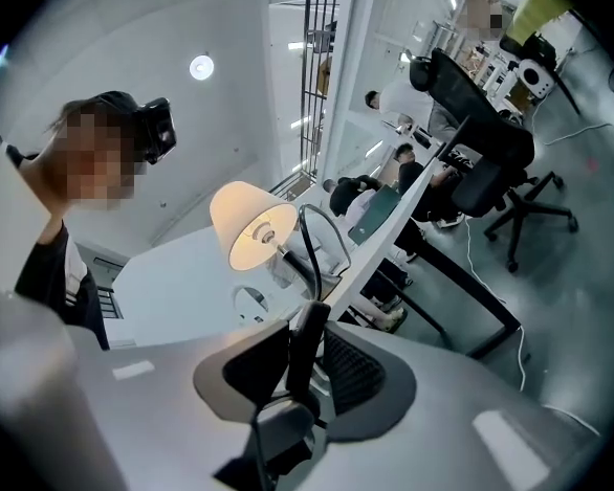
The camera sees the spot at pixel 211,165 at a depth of 4712 mm.
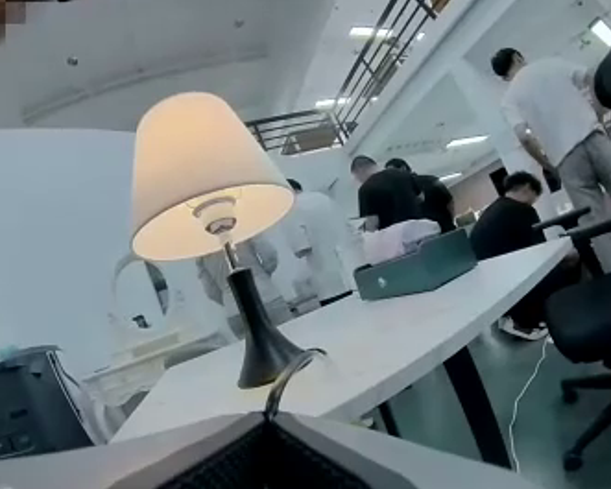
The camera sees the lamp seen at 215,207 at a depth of 333 mm.
